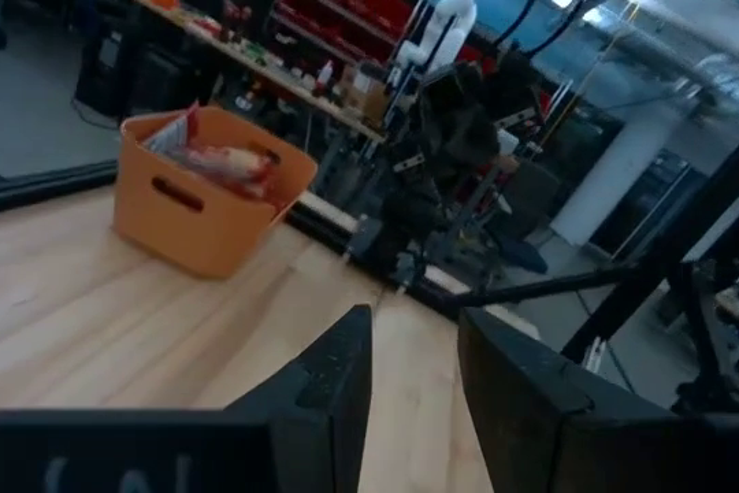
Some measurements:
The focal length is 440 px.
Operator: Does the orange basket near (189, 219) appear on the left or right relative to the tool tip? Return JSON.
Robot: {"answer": "left"}
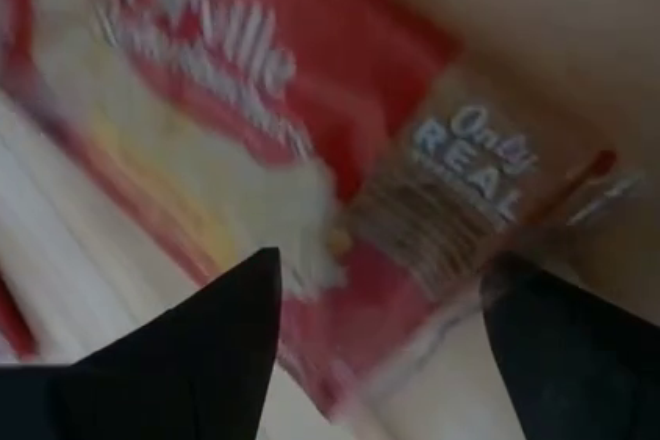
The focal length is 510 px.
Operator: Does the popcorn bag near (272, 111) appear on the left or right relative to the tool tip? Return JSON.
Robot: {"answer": "left"}
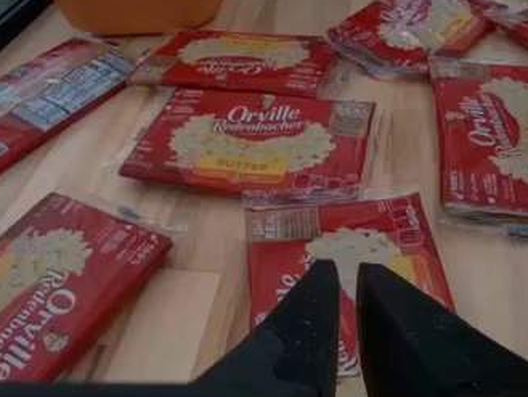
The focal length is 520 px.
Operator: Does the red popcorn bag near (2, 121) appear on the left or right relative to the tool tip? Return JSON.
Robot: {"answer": "left"}
